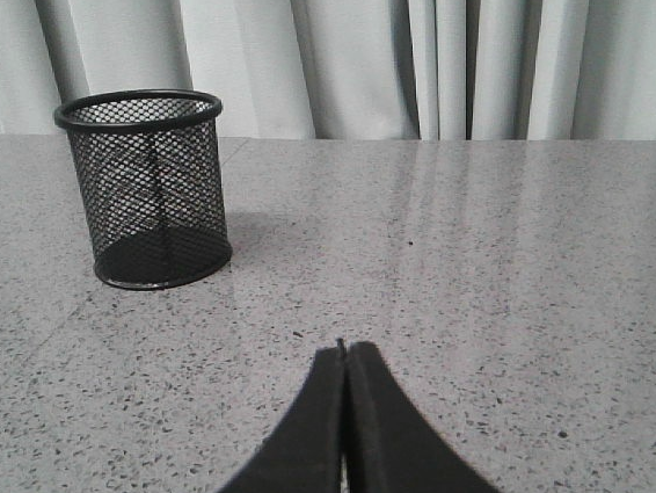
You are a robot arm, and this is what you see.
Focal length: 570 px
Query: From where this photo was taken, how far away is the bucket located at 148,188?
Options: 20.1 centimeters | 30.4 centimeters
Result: 30.4 centimeters
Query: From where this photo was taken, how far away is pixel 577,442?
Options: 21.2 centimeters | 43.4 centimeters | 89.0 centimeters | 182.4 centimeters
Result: 21.2 centimeters
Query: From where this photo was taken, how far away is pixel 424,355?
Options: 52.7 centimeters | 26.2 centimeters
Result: 26.2 centimeters
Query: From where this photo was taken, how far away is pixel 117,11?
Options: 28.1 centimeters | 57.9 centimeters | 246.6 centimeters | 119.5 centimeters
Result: 57.9 centimeters
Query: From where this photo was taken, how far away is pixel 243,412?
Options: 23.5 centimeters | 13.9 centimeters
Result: 23.5 centimeters
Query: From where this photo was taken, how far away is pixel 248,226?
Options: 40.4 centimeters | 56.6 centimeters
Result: 40.4 centimeters
